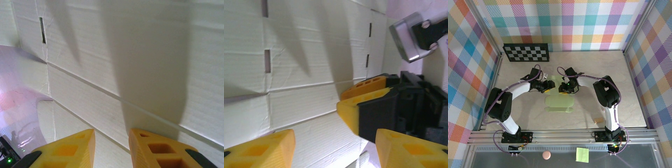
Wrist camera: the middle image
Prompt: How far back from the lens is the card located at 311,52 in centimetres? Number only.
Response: 14.6

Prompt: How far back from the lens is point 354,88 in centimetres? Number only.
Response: 18.3

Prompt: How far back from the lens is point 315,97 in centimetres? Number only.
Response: 15.9

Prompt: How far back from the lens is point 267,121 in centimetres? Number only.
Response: 12.7

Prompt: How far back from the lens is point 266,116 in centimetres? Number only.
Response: 12.6

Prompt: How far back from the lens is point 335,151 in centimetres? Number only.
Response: 20.1

